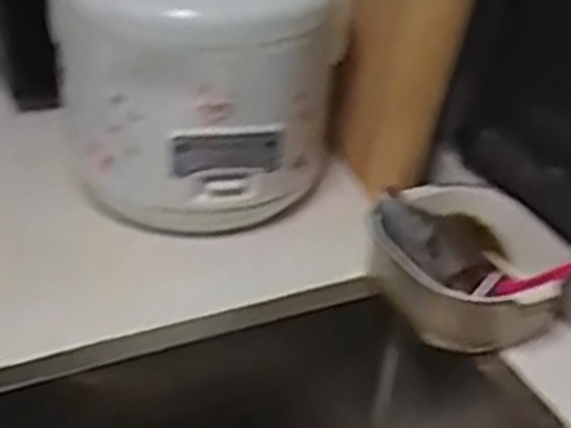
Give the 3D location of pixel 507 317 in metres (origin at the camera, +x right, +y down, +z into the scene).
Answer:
(0.174, 0.081, 0.702)

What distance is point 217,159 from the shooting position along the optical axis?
76.9cm

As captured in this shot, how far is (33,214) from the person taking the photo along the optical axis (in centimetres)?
88.4

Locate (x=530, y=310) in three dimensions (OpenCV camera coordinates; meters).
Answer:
(0.193, 0.076, 0.709)

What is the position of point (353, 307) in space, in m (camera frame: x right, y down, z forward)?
(0.059, 0.081, 0.769)

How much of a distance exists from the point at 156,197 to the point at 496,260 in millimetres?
304

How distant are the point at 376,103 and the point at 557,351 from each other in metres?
0.306

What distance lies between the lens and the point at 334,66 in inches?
33.17

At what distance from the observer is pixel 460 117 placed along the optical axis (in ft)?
2.750

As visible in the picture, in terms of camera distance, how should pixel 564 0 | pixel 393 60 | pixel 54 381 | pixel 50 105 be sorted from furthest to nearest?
pixel 50 105
pixel 393 60
pixel 564 0
pixel 54 381

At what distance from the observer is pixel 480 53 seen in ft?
2.505

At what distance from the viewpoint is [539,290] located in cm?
69.9

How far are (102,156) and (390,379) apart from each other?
0.338 metres

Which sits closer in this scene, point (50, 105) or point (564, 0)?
point (564, 0)

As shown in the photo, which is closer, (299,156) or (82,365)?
(82,365)

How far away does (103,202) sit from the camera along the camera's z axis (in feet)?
2.715

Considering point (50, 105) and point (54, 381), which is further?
point (50, 105)

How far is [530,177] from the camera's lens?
0.784 metres

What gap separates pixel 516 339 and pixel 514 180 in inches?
5.70

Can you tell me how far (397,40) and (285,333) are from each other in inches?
12.02

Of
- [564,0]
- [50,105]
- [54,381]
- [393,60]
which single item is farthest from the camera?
[50,105]

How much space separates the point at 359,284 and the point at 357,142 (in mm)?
179

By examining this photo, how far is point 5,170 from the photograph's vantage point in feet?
2.691
